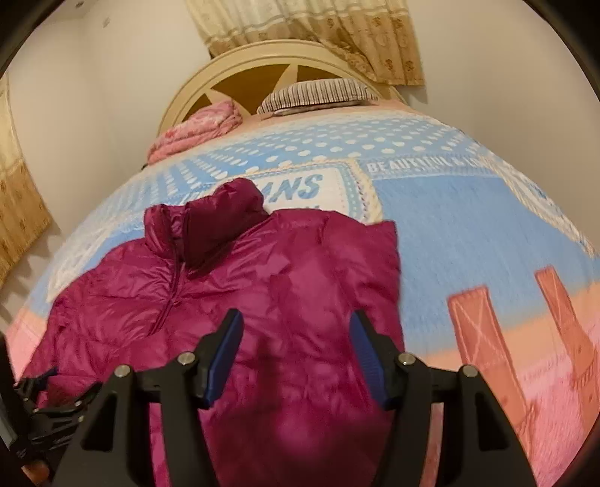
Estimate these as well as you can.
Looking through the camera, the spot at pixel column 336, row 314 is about 140 mm away.
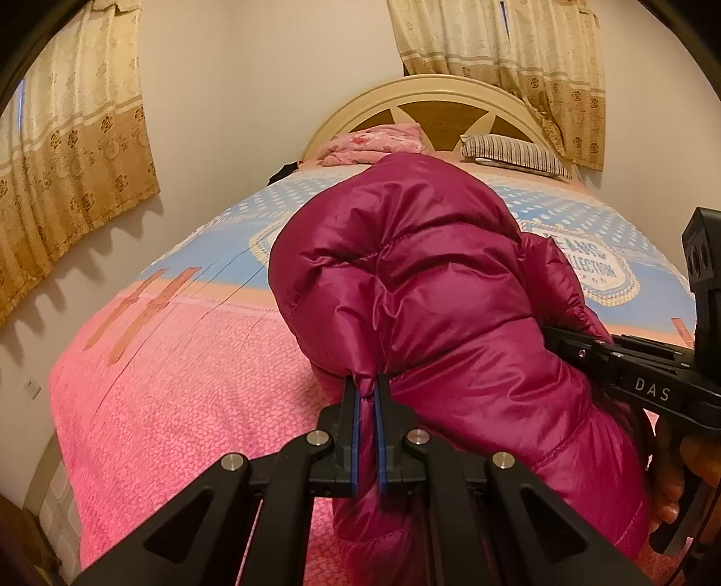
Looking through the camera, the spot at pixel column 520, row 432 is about 82 mm away.
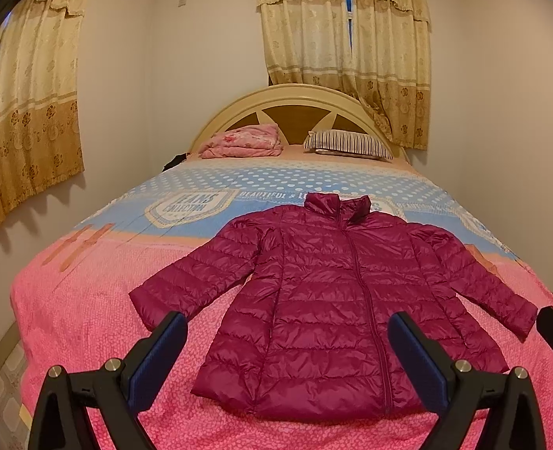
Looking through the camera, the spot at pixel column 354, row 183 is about 1034 mm away.
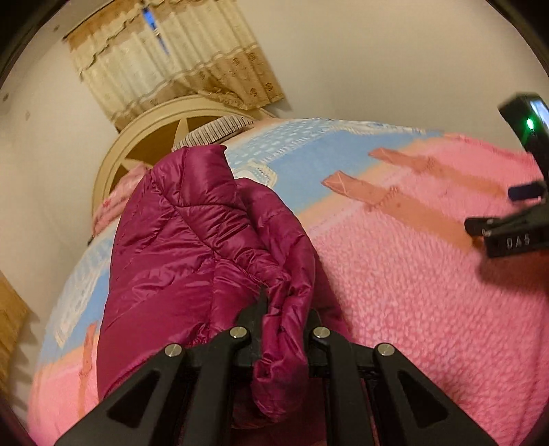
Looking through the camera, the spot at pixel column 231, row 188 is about 169 mm away.
